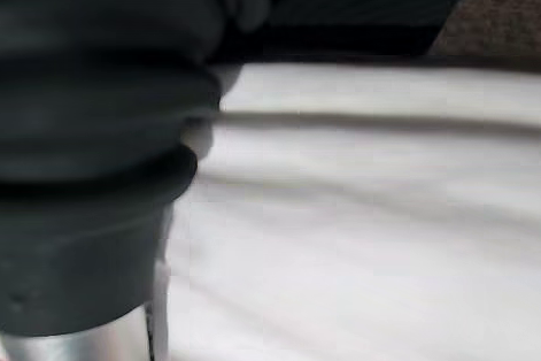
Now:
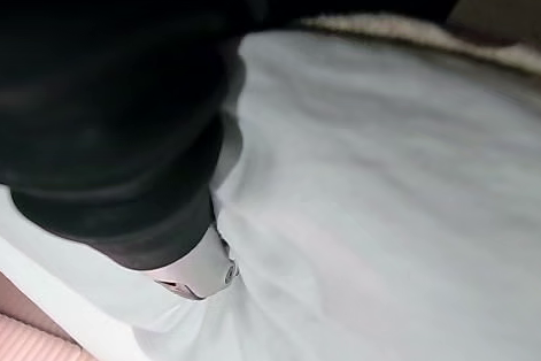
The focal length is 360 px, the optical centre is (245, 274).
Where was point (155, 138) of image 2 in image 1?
moved
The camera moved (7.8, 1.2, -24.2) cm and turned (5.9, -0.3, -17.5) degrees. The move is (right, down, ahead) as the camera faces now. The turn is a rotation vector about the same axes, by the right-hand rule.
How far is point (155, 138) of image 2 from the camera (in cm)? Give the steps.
Match in image 1: it moved, so can't triangulate
Estimated depth ≈ 8.2 cm
